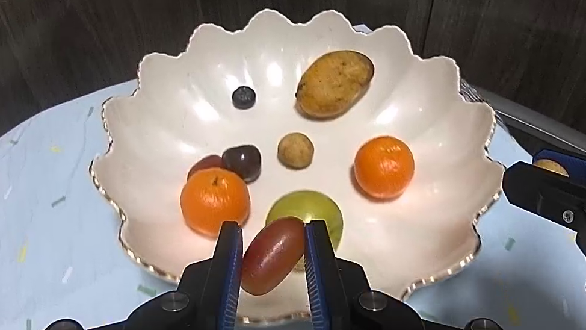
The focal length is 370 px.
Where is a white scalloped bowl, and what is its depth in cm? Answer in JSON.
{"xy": [412, 240], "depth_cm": 23.1}
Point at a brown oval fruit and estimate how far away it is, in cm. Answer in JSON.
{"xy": [275, 249], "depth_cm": 11.7}
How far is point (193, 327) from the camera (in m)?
0.072
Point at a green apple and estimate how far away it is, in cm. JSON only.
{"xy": [308, 205], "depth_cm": 21.1}
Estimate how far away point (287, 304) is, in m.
0.183
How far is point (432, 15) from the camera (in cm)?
41.3
